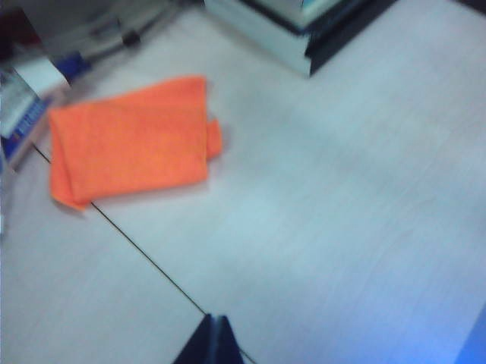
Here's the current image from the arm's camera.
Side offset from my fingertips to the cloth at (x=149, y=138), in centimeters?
11.4 centimeters to the left.
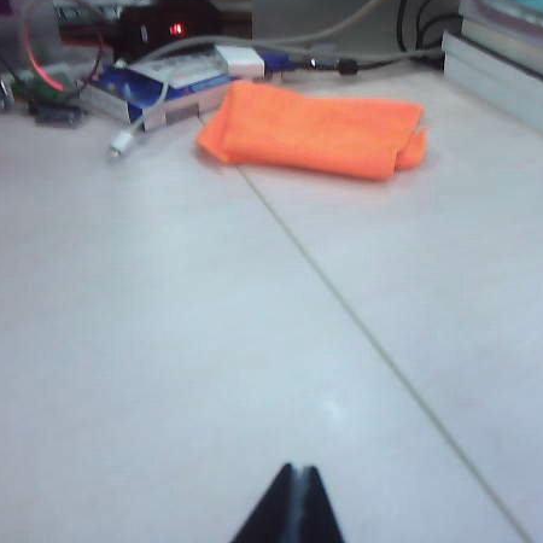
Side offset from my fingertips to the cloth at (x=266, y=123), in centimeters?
7.3 centimeters to the left.
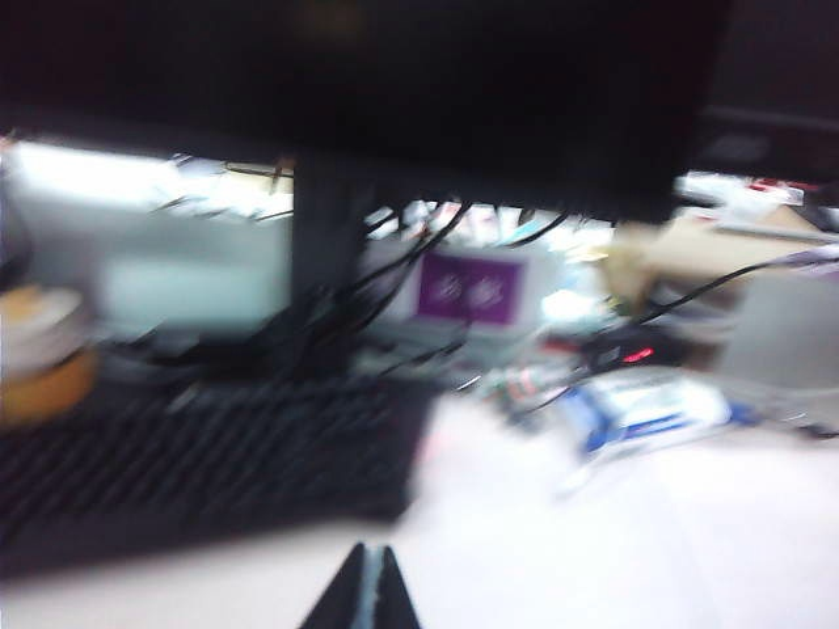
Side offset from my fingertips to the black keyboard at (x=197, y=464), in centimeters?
17.3 centimeters to the left.
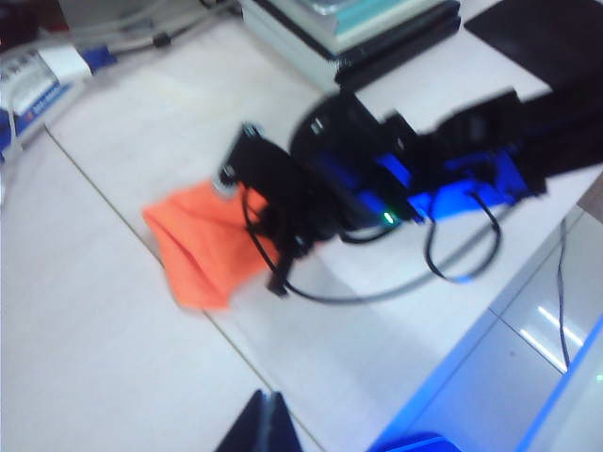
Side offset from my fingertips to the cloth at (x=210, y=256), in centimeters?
9.6 centimeters to the left.
